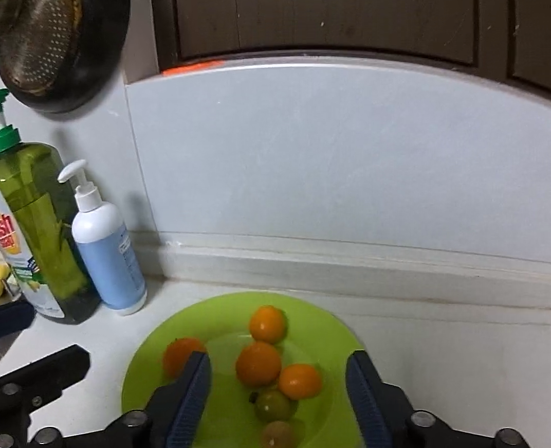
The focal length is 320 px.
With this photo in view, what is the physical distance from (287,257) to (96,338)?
9.65 inches

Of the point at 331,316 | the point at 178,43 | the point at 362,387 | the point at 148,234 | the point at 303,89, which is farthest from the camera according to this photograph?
the point at 148,234

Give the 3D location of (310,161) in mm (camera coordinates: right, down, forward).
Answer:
(34, -61, 303)

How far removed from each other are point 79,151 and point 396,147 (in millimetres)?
363

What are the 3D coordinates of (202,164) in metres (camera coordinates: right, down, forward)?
(-0.077, -0.064, 0.326)

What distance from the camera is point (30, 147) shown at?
0.263 meters

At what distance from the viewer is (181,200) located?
35.4 cm

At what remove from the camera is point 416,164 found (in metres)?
0.281

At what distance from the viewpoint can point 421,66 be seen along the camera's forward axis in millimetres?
272

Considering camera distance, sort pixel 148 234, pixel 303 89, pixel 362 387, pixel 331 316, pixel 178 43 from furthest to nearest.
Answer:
pixel 148 234 → pixel 178 43 → pixel 331 316 → pixel 303 89 → pixel 362 387

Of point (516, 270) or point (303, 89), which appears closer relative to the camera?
point (303, 89)

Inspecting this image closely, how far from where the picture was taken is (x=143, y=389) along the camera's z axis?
23.6 cm

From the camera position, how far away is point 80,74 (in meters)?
0.259

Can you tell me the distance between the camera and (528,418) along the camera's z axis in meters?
0.184

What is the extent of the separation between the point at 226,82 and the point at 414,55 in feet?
0.651

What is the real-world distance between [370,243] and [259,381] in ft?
0.615

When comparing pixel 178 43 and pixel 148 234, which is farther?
pixel 148 234

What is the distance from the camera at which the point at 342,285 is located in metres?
0.349

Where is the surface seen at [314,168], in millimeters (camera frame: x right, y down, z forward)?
(38, -54, 306)

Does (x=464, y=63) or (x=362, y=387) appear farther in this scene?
(x=464, y=63)

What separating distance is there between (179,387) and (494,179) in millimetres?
326

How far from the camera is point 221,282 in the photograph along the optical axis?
38.2cm

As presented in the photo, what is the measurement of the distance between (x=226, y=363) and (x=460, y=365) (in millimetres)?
235
